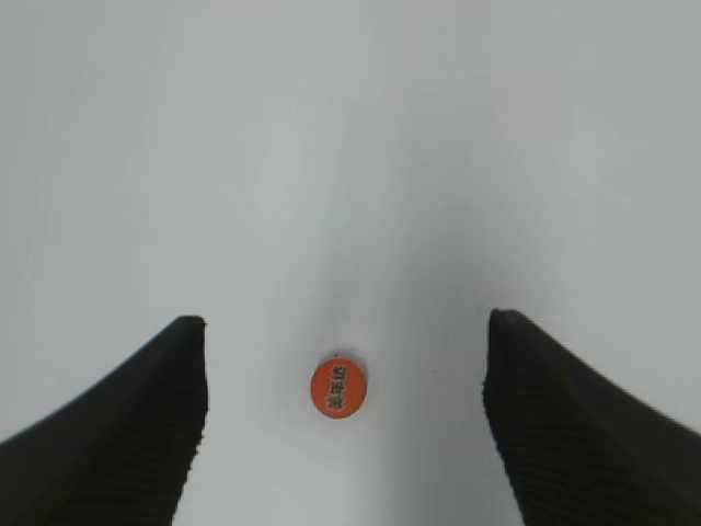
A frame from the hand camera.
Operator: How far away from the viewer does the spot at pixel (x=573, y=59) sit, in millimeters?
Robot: 327 mm
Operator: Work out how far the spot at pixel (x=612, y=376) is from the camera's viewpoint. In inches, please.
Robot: 11.0 in
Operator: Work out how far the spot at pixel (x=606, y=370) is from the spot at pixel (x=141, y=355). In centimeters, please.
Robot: 25.2 cm
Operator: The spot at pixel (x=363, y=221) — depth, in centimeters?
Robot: 30.5 cm
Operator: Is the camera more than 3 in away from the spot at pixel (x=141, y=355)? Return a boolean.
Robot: True
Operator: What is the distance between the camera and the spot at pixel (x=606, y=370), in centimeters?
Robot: 27.9 cm
